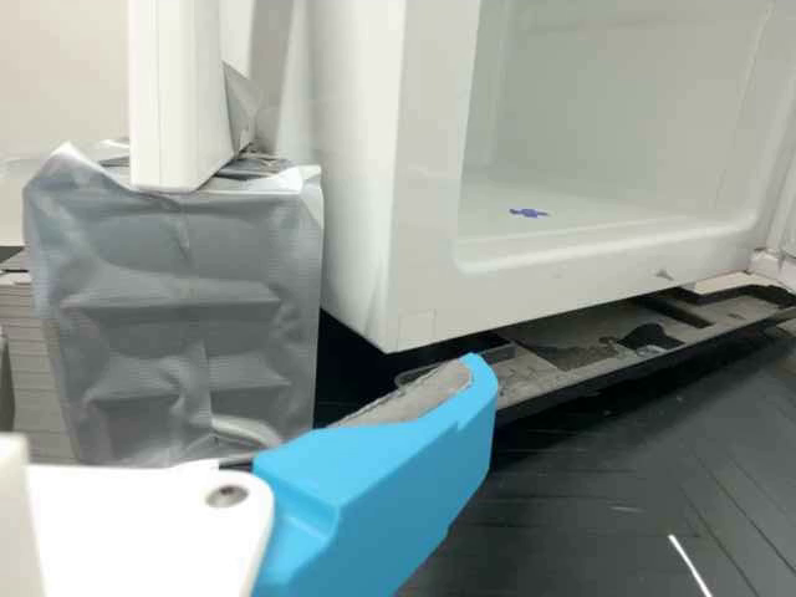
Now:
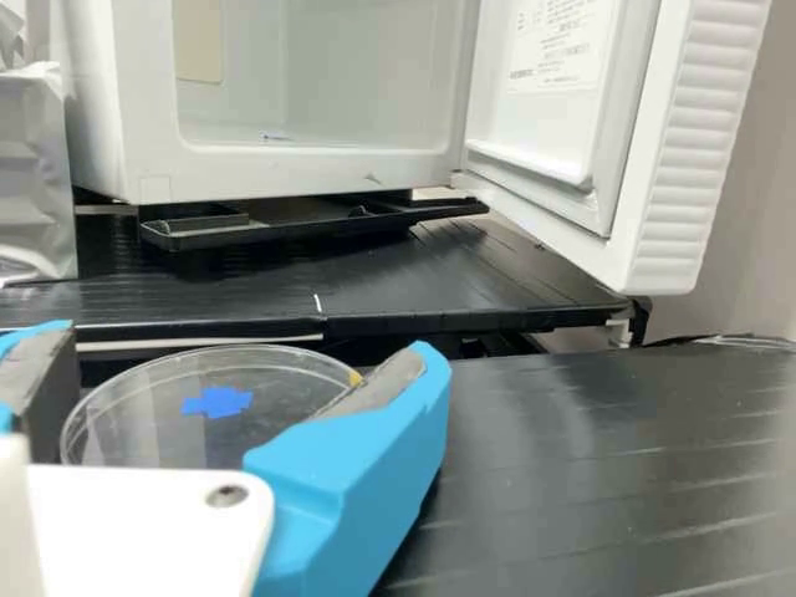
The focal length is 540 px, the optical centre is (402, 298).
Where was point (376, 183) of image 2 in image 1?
[668, 280]
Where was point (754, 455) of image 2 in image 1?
out of view
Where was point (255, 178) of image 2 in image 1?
[532, 296]
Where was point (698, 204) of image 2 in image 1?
out of view
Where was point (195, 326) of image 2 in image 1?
out of view
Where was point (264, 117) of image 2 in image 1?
[469, 160]
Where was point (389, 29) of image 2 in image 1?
[672, 55]
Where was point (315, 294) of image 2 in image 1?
[670, 533]
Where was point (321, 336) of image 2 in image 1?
out of view
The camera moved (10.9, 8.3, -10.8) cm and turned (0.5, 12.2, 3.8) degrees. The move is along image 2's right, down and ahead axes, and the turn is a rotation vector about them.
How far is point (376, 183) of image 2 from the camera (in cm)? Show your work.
In image 1: (668, 280)
Lens distortion: small
Without the rotation = (668, 280) rotated by (-0.5, -12.2, -3.8) degrees = (535, 273)
Parallax in x = 535 - 376 = 159 px
Pixels from centre = 535 - 402 = 133 px
Depth = (focal length * move right - pixels from centre * move ahead) / parallax = (540 * 10.9 - 133 * (-10.8)) / 159 = (5886 - (-1436.4)) / 159 = 7322.4 / 159 = 46.1 cm
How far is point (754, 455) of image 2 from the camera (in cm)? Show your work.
In image 1: out of view, so can't triangulate
Depth by eye: about 18.2 cm
